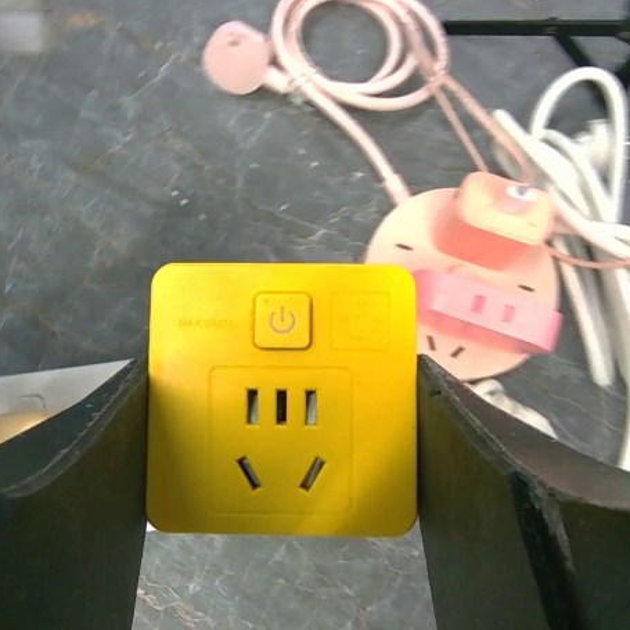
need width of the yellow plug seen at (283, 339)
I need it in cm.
5.7
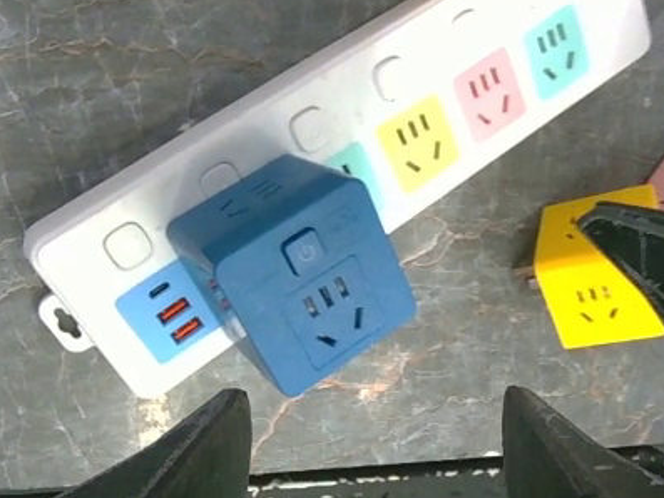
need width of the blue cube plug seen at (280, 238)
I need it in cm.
6.0
